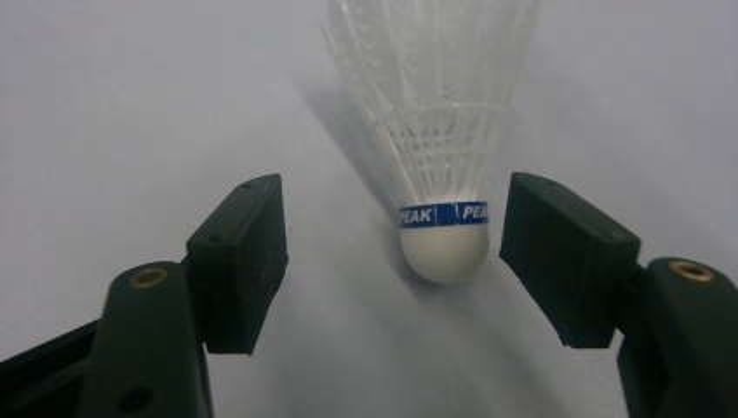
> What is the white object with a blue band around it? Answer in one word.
Shuttlecock
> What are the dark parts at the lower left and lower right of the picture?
They are the two jaws of a gripper.
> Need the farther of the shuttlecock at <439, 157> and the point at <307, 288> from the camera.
The point at <307, 288>
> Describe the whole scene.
A white shuttlecock with a blue band marked PEAK lies on a plain, pale surface. The dark jaws of a gripper are open on either side of its rounded tip.
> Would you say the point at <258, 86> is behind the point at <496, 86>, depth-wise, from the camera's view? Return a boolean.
True
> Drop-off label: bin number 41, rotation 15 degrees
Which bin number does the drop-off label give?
The drop-off label gives bin number 41.
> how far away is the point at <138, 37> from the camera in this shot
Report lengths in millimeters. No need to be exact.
154 mm
